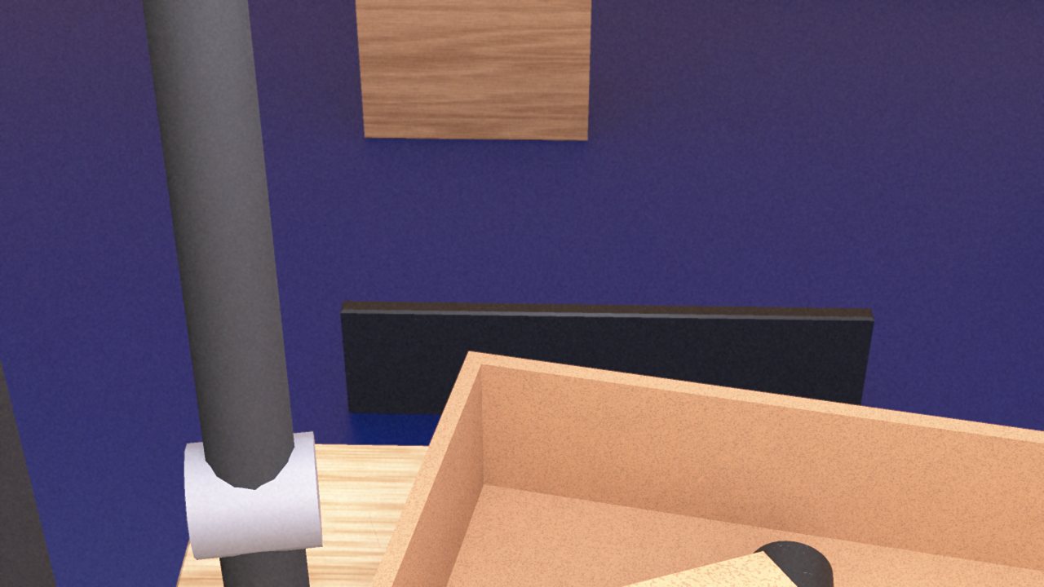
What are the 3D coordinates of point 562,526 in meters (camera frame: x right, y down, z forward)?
(0.030, 0.172, 1.160)

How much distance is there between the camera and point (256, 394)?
851mm

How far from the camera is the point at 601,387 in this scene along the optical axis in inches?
43.97

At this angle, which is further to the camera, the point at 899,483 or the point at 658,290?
the point at 658,290

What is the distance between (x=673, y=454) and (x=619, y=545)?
7.8 centimetres

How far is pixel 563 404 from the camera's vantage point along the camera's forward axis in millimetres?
1134

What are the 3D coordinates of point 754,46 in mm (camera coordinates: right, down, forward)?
(534, -567, 3604)

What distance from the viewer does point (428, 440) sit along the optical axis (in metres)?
2.486

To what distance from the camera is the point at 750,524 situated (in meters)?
1.160

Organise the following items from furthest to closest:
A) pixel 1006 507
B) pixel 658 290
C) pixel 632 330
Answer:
pixel 658 290 > pixel 632 330 > pixel 1006 507

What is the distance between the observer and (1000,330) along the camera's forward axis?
272.1 centimetres

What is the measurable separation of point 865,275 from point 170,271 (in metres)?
1.271

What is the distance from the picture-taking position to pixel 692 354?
2449 millimetres

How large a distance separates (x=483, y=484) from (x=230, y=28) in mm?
526

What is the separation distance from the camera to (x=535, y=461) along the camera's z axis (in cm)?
117.2

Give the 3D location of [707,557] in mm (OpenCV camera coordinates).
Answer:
(134, 191, 1134)

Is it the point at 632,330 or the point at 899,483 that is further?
the point at 632,330

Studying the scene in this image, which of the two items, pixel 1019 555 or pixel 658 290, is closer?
pixel 1019 555

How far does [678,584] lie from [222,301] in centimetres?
31.2

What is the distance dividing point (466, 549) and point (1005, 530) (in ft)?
1.259

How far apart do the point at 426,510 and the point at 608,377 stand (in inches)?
7.00

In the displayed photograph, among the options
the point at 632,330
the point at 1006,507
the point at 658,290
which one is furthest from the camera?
the point at 658,290

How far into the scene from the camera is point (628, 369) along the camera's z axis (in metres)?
2.470
